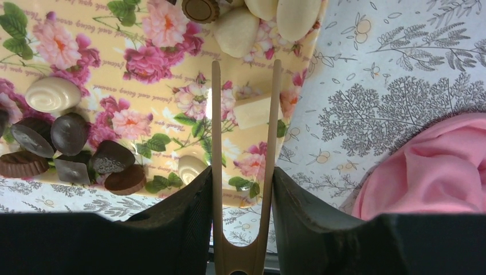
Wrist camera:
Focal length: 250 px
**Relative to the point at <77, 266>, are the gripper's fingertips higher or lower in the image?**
Higher.

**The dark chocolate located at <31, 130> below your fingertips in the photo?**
No.

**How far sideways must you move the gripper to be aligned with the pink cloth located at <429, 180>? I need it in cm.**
Right 15.4cm.

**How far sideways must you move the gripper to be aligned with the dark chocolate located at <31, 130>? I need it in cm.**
Left 16.9cm.

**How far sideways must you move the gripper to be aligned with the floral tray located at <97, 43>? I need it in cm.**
Left 10.6cm.

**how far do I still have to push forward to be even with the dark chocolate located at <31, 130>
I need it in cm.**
Around 4.8cm.

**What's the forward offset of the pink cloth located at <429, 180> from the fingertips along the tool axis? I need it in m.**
Around 0.024m.

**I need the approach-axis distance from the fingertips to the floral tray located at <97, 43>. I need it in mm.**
Around 85mm.

